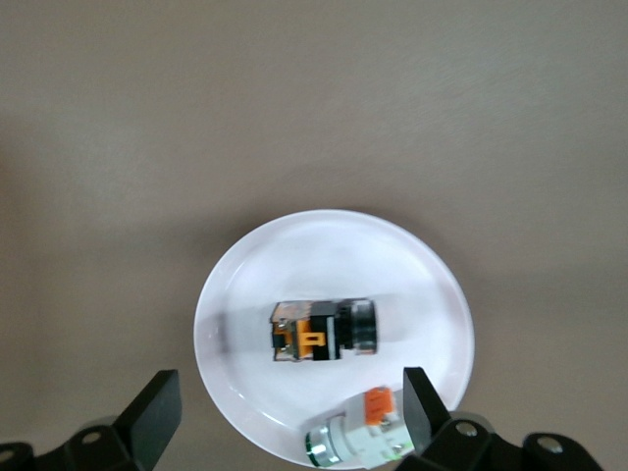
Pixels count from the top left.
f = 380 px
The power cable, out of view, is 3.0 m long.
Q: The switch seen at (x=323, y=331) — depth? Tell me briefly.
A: It's roughly 23.0 centimeters from the lens.
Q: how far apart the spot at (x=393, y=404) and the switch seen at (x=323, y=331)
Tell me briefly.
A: Estimated: 7.7 centimeters.
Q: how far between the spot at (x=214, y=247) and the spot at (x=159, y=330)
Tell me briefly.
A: Estimated: 7.9 centimeters.
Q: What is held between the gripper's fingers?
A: Nothing, they're apart.
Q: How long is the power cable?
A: 3.0 m
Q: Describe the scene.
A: A round white plate sits on a plain beige-grey surface with two small electrical-looking parts on it. One part is black and orange with a clear section, and the other is mostly white with an orange piece. Two black gripper fingers reach in from the bottom of the view.
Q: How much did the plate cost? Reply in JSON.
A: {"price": null, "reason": "The photo can't show what the plate cost."}
